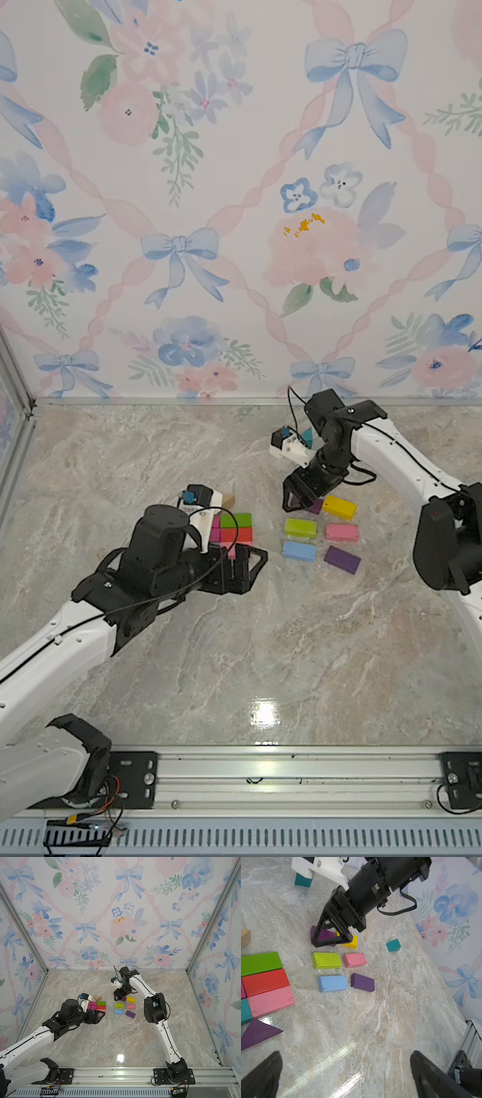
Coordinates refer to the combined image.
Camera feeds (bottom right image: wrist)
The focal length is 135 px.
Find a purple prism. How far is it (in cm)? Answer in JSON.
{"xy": [255, 1036], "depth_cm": 16.8}
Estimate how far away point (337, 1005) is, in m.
0.276
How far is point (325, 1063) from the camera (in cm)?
22.8
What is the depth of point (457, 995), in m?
0.607
